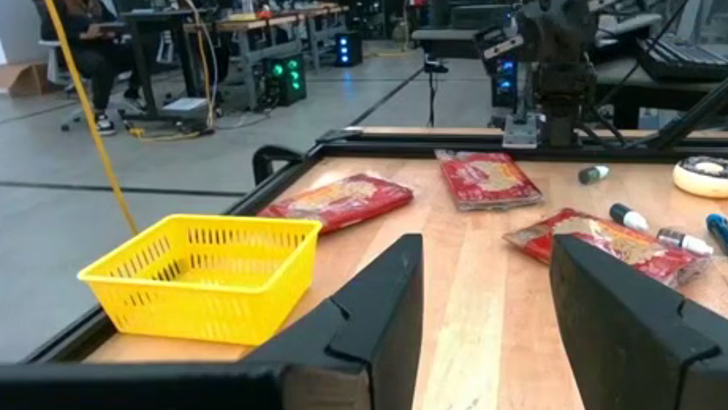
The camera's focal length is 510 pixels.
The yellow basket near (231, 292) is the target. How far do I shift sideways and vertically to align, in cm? Correction is 15.2 centimetres left and 14.8 centimetres down.
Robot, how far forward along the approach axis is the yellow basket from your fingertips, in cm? Approximately 20.2 centimetres.
